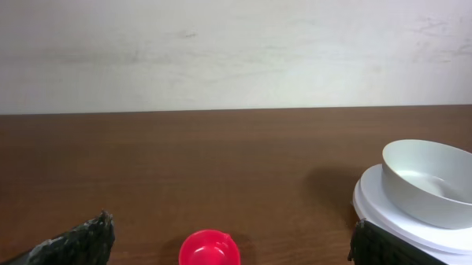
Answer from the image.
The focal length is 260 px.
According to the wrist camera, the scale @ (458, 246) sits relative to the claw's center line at thirteen centimetres down.
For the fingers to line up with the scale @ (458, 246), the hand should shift twenty-two centimetres right.
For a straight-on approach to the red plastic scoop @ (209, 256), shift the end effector three centimetres left and sixteen centimetres down.
